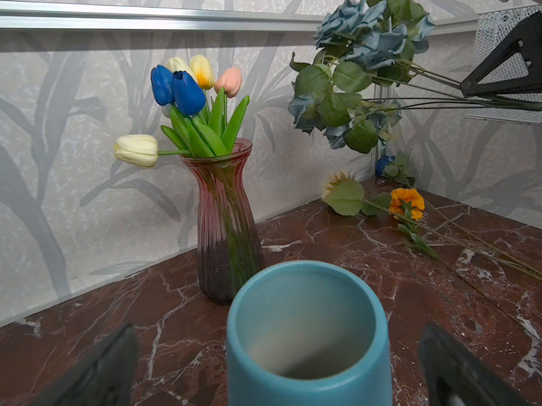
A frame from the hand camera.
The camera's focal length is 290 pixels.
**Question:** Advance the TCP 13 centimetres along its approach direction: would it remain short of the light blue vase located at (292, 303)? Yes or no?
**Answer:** no

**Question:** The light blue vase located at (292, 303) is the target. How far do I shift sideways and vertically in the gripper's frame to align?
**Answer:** right by 0.8 centimetres, down by 4.7 centimetres

